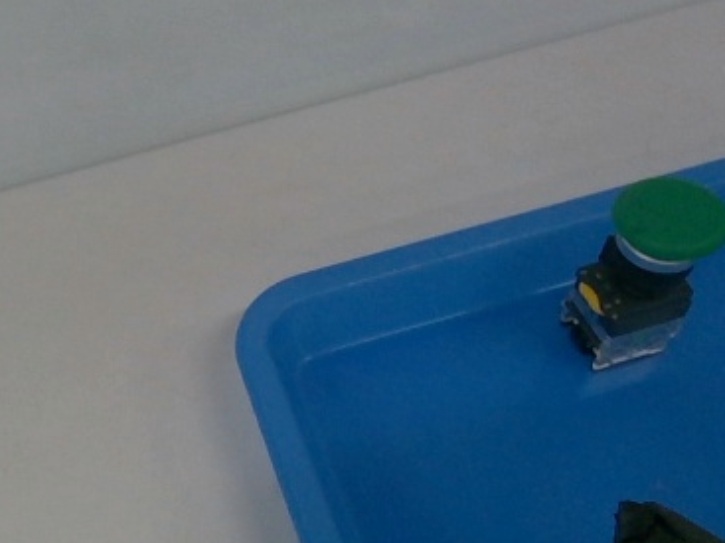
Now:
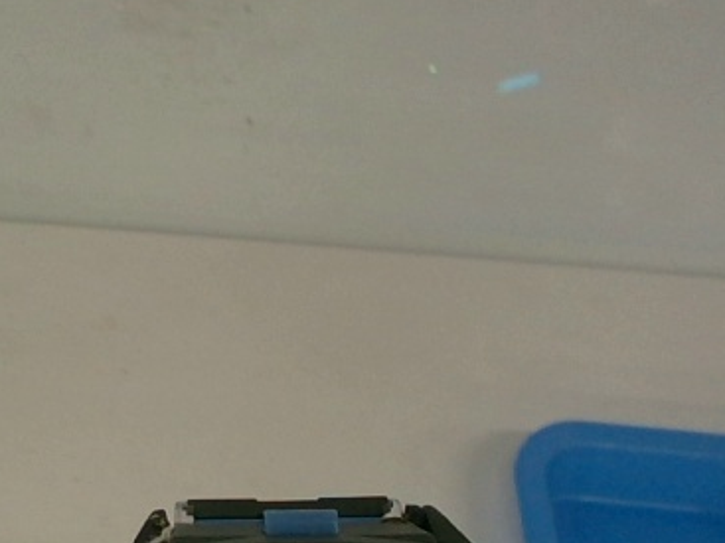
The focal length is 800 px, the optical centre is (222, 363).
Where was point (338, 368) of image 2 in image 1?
[60, 308]
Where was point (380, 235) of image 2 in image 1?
[80, 155]
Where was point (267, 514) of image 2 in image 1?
on the gripper
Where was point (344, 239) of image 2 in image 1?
[46, 172]
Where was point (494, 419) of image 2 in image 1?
[227, 303]
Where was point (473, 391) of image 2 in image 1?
[201, 283]
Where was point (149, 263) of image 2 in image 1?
out of view
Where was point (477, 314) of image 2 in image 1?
[192, 202]
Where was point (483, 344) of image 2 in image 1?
[203, 230]
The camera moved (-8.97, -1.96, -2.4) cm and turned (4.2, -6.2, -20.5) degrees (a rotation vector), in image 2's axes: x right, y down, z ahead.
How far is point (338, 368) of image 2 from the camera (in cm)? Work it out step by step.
In image 1: (60, 308)
Lens distortion: small
Without the rotation = (60, 308) rotated by (-4.2, 6.2, 20.5) degrees = (166, 329)
Parallax in x = 166 - 338 = -172 px
Pixels from centre = 166 - 222 = -56 px
Depth = (focal length · move right - pixels from centre · move ahead) / parallax = (800 · (-8.97) - (-56) · (-2.4)) / (-172) = (-7176 - 134.4) / (-172) = -7310.4 / (-172) = 42.5 cm
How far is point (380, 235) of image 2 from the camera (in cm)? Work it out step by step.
In image 1: (80, 155)
Lens distortion: small
Without the rotation = (80, 155) rotated by (-4.2, 6.2, 20.5) degrees = (237, 197)
Parallax in x = 237 - 380 = -143 px
Pixels from centre = 237 - 222 = 15 px
Depth = (focal length · move right - pixels from centre · move ahead) / parallax = (800 · (-8.97) - 15 · (-2.4)) / (-143) = (-7176 - (-36)) / (-143) = -7140 / (-143) = 49.9 cm
